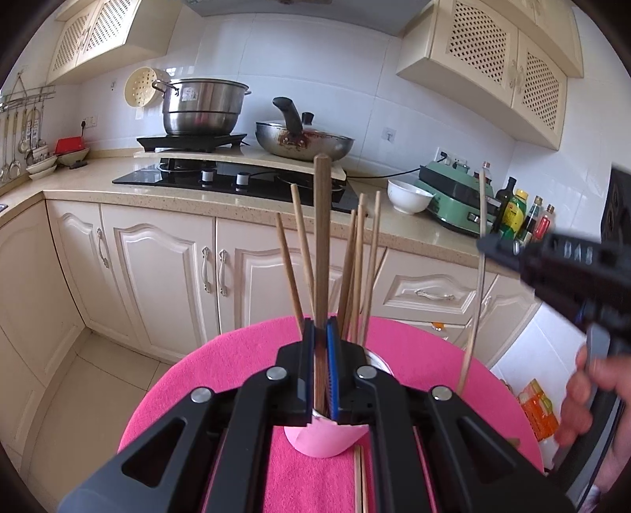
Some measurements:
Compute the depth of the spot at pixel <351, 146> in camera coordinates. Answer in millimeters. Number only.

693

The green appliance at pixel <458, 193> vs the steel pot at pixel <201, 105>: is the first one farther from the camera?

yes

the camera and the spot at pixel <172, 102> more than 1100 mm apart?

no

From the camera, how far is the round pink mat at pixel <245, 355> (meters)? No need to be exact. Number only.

0.29

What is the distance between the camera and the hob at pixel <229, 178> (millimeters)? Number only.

630

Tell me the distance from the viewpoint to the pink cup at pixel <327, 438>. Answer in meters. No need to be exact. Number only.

0.15

